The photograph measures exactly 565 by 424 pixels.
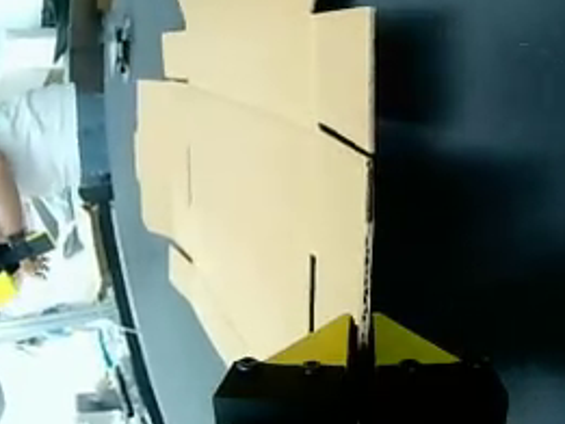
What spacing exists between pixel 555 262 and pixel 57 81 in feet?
11.397

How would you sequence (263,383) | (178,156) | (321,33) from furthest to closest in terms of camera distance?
(178,156) → (321,33) → (263,383)

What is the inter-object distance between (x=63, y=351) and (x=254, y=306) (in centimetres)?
305.5

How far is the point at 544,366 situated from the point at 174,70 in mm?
306

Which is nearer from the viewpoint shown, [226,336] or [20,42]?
[226,336]

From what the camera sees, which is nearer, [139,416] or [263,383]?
[263,383]

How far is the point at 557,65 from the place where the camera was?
0.085 metres

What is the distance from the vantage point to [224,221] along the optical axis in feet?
0.818

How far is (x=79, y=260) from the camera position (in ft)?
9.486

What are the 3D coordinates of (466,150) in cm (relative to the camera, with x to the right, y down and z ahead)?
(4.9, -1.6, 11.4)

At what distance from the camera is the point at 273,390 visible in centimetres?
7.7

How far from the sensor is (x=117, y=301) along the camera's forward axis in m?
1.359

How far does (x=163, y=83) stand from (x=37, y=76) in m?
3.166

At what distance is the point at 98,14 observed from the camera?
1918 millimetres

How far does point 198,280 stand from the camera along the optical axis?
33.9 centimetres

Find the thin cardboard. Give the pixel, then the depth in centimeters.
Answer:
(258, 87), 18.9 centimeters

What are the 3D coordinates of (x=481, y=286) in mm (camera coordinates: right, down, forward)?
(54, 22, 116)

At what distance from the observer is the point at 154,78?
412mm
